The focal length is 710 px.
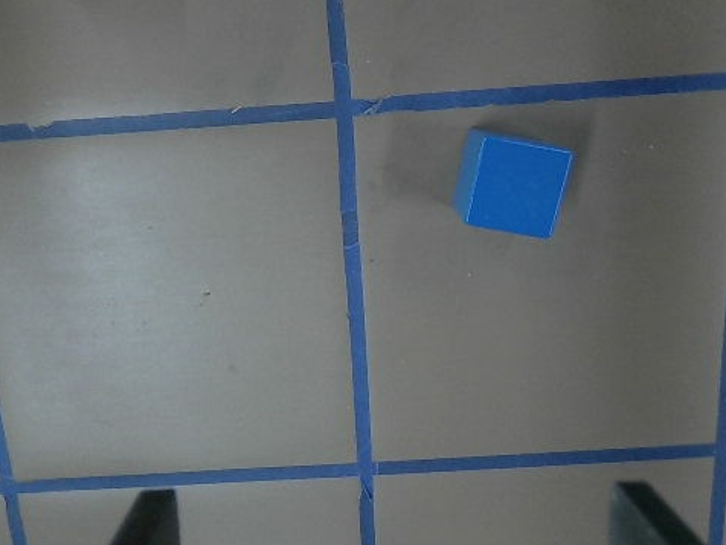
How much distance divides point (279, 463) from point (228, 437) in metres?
0.039

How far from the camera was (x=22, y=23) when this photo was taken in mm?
399

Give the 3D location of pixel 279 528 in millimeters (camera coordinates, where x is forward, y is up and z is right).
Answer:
(492, -176, -57)

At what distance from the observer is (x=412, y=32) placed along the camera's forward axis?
1.328 feet

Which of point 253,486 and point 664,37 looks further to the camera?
point 253,486

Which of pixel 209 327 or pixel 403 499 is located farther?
pixel 403 499

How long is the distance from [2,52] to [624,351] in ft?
1.383

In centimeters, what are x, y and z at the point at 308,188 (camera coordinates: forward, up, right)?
(42.8, 5.1, -3.3)

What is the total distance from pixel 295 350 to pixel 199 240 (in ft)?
0.305

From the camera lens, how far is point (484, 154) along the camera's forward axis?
376 millimetres

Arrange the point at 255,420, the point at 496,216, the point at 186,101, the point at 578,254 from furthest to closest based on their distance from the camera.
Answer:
1. the point at 255,420
2. the point at 578,254
3. the point at 186,101
4. the point at 496,216

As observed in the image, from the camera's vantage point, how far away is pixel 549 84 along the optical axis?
41.4cm

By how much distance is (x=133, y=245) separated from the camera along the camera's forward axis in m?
0.436

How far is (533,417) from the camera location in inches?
18.58

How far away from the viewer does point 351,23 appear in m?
0.403

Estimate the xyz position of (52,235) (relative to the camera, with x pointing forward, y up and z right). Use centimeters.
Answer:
(43.4, 2.3, -19.3)

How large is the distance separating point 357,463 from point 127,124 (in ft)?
0.863

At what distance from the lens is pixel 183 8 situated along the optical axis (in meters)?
0.399

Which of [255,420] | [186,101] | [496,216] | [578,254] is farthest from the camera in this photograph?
[255,420]

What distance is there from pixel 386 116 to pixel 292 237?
0.093 m

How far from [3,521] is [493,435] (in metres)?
0.341

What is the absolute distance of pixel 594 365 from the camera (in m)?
0.462

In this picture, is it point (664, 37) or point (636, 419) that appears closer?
point (664, 37)
